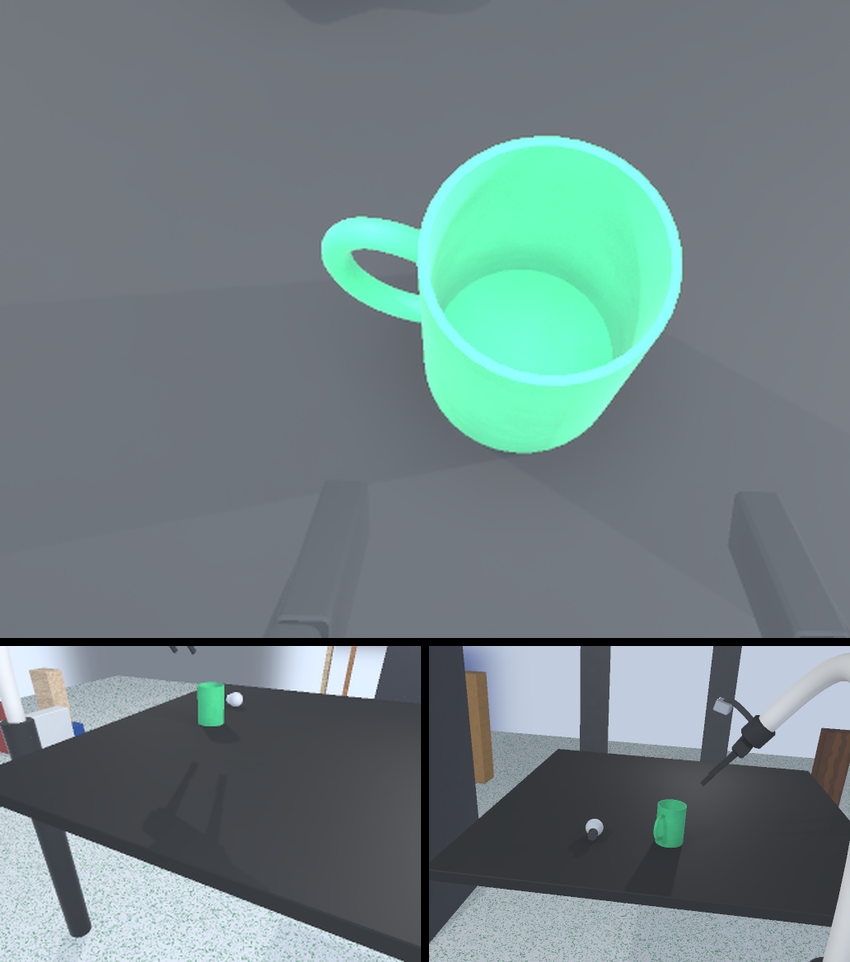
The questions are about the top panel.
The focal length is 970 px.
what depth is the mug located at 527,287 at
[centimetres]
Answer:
The depth is 39.2 centimetres.
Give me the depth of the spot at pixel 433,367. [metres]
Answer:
Somewhere near 0.337 metres.
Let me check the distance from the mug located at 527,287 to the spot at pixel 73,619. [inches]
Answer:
The distance is about 8.4 inches.
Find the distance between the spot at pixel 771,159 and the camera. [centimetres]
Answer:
Somewhere near 41.1 centimetres.
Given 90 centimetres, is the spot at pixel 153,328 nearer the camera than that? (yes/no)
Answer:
yes
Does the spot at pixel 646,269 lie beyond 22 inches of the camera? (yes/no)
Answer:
no
